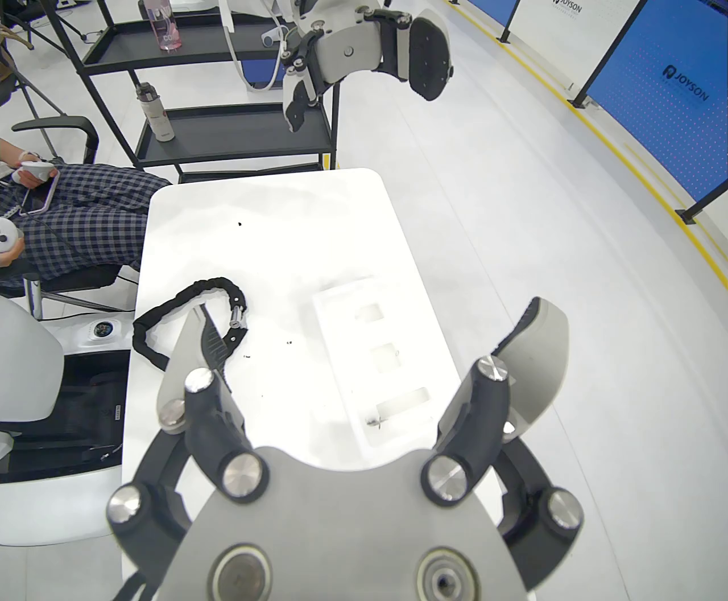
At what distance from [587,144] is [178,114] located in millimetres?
3006

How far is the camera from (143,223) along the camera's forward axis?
2.266 feet

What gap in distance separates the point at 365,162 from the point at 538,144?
148.4cm

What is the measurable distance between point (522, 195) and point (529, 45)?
106.36 inches

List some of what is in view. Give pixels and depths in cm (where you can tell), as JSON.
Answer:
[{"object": "chain lock", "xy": [182, 318]}, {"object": "key", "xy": [373, 422], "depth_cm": 44.6}, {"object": "black shelf cart", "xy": [228, 131], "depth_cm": 111.5}]

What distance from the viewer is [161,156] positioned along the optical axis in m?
1.010

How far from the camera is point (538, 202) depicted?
5.627 ft

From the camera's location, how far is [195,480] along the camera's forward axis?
0.410 metres

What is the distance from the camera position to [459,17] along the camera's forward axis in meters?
3.482

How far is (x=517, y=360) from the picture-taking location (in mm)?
82

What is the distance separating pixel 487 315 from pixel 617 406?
0.719m

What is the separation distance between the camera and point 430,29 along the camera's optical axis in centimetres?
19.0

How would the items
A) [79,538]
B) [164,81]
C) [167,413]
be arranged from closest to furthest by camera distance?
[167,413]
[79,538]
[164,81]

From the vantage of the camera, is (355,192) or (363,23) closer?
(363,23)

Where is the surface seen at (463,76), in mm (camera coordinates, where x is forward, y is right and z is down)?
(2500, 1090, -2029)

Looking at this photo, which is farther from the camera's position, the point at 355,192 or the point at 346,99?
the point at 346,99

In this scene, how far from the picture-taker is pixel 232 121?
3.782ft

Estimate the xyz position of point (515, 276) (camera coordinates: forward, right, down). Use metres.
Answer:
(1.412, 0.877, -0.049)
